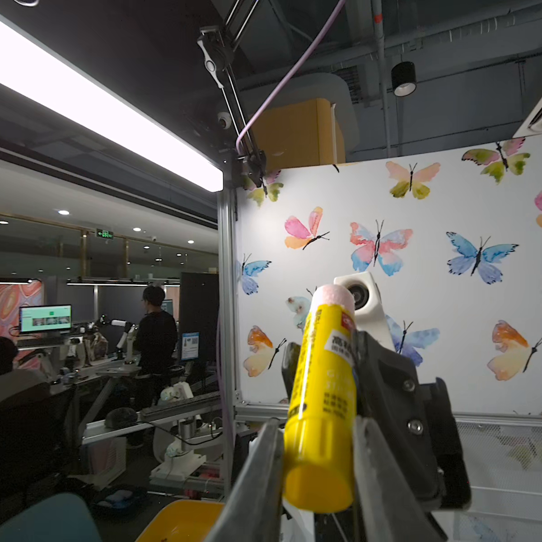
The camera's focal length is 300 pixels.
how long the glue stick is?
(A) 5.1cm
(B) 9.1cm
=> B
How wide is the glue stick where the fingers would close on it?
=> 2.3cm
